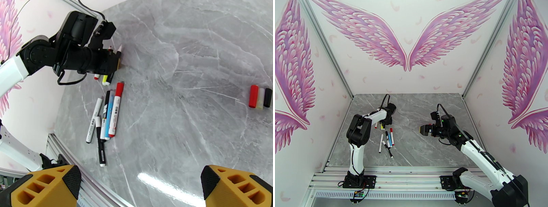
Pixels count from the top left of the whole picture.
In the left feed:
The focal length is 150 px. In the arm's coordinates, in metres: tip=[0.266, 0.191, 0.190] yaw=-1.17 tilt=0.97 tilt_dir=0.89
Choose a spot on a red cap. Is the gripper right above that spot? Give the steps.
Red cap: pixel (119, 89)
Going straight down, the gripper lands at: (199, 158)
Offset right in the picture: about -0.185 m
Offset up in the picture: about 0.181 m
Picture right, in the arm's axes = (cos(yaw), sin(yaw)) = (cos(-1.17), sin(-1.17)) = (0.390, -0.921)
Picture up, in the arm's axes = (-sin(yaw), cos(yaw)) = (0.921, 0.390)
Move = offset right * picture right + offset up * picture up = -0.185 * (0.390, -0.921) + 0.181 * (0.921, 0.390) = (0.095, 0.241) m
Target = tip + move = (0.266, 0.191) + (0.095, 0.241) = (0.361, 0.432) m
Distance to move = sqrt(0.095^2 + 0.241^2) = 0.259 m
Lined up (within 0.02 m)? 0.259 >= 0.02, so no
